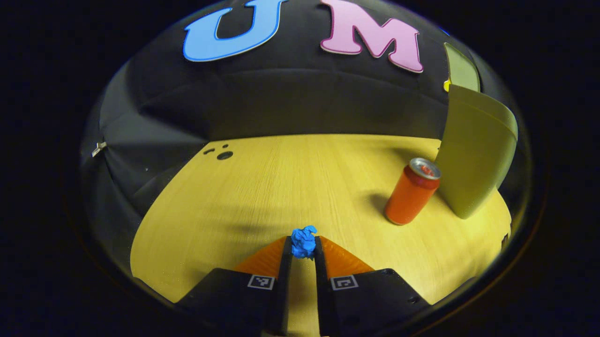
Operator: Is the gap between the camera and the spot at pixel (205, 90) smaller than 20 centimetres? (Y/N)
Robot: N
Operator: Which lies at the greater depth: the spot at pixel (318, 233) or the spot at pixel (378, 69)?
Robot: the spot at pixel (378, 69)
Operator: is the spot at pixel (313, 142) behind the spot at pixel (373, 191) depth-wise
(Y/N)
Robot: Y
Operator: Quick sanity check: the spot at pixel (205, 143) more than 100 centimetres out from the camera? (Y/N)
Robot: N
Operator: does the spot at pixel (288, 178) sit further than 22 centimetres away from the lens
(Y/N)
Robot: Y
